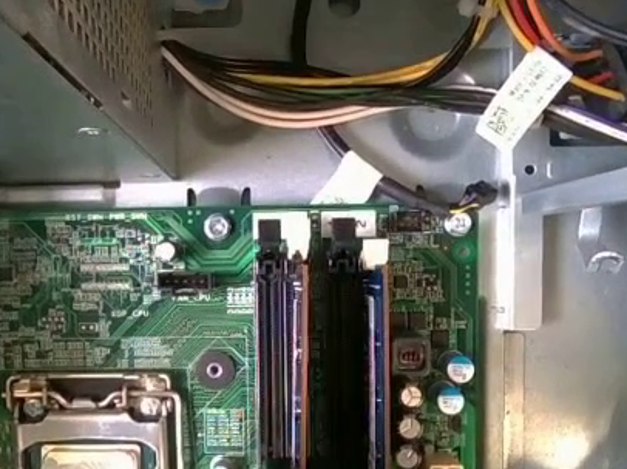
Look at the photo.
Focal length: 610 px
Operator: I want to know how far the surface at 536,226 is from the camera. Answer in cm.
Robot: 20 centimeters
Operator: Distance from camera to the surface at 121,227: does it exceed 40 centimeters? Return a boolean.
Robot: False
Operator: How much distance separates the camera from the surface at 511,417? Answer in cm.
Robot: 20 centimeters
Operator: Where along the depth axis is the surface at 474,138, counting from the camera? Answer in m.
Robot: 0.20 meters
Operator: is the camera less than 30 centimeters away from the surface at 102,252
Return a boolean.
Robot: True
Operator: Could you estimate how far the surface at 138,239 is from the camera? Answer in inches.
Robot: 7 inches
